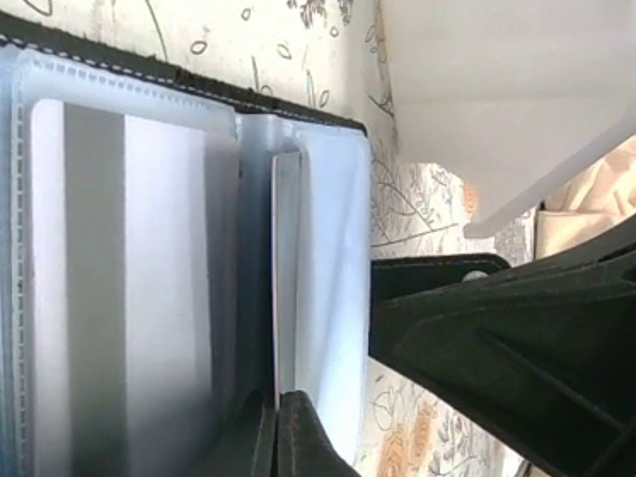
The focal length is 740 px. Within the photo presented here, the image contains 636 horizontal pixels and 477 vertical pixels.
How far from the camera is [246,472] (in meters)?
0.10

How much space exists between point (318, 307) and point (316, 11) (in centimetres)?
7.6

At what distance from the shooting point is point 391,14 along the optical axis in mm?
239

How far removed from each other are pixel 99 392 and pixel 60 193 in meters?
0.03

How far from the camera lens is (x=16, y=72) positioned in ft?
0.29

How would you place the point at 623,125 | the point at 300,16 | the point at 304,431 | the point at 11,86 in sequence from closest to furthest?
the point at 11,86
the point at 304,431
the point at 300,16
the point at 623,125

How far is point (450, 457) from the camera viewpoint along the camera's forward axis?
0.37m

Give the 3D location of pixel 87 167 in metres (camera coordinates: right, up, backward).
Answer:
(-0.032, 0.010, -0.103)

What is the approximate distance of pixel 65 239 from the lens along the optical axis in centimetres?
9.8

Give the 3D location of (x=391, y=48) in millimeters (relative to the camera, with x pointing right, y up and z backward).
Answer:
(23, 61, -244)

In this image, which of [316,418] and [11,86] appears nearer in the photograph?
[11,86]

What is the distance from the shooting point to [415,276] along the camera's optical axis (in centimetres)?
22.8

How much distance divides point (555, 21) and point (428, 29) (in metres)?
0.04

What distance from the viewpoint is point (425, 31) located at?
23.6 cm

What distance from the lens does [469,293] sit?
0.21 metres

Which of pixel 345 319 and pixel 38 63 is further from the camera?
pixel 345 319

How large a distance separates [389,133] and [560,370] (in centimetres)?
9.7

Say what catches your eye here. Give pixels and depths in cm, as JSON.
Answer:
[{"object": "credit card", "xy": [287, 273], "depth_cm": 16.2}]
